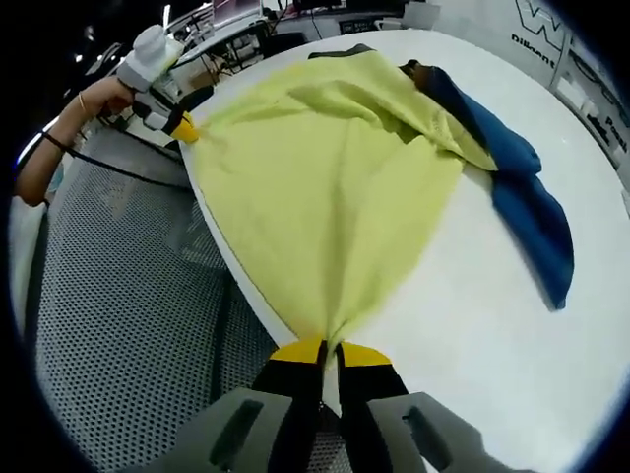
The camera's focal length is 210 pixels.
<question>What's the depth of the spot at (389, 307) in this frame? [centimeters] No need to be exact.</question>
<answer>13 centimeters</answer>
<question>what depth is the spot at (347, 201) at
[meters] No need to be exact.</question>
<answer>0.15 meters</answer>
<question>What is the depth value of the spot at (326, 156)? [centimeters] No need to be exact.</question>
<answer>18 centimeters</answer>
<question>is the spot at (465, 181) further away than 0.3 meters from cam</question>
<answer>no</answer>
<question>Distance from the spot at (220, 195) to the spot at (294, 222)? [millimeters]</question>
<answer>95 millimeters</answer>
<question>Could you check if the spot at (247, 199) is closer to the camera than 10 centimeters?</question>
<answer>no</answer>
